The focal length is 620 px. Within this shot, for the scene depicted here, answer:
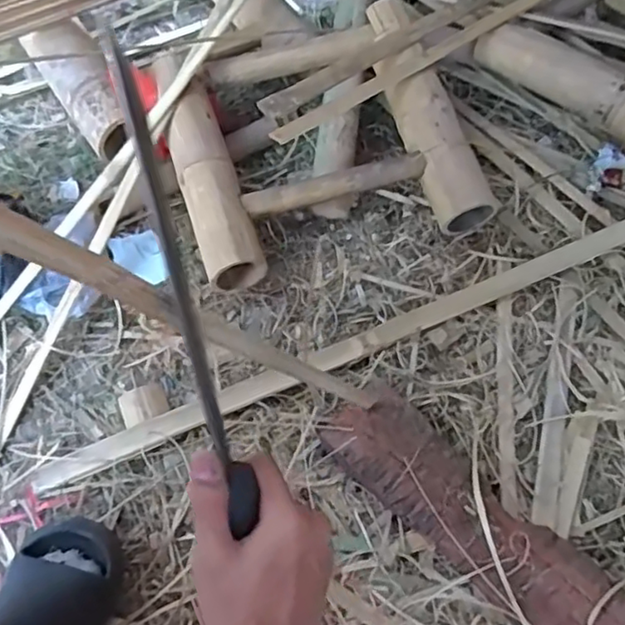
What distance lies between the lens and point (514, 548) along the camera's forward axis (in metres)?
0.693

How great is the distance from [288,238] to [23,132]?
0.498m

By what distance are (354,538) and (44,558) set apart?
35.9 cm

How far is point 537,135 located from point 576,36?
0.587 feet

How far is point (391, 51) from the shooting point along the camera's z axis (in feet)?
2.997

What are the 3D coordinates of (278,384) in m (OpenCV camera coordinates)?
(-0.045, 0.097, 0.831)

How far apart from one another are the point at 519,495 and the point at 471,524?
9.2cm

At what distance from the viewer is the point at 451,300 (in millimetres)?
882

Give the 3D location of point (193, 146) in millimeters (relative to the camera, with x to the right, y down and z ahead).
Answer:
(-173, -240, 894)

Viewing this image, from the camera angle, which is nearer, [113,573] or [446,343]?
[113,573]

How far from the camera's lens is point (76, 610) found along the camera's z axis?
0.717m

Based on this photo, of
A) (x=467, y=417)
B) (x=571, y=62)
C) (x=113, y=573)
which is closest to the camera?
(x=113, y=573)

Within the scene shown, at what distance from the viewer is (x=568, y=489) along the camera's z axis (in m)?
0.775

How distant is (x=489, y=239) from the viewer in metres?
0.946

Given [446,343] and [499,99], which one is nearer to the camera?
[446,343]

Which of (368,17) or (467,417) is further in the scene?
(368,17)

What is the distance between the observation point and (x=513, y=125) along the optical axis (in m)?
1.067

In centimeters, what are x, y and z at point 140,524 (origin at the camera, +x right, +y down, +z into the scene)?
(-21.1, 26.2, 75.9)

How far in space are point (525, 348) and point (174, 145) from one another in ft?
1.913

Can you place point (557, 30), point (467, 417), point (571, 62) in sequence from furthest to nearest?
point (557, 30)
point (571, 62)
point (467, 417)

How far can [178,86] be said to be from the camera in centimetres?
90.4

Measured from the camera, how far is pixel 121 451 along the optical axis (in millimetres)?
786

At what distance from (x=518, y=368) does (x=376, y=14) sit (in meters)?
0.590
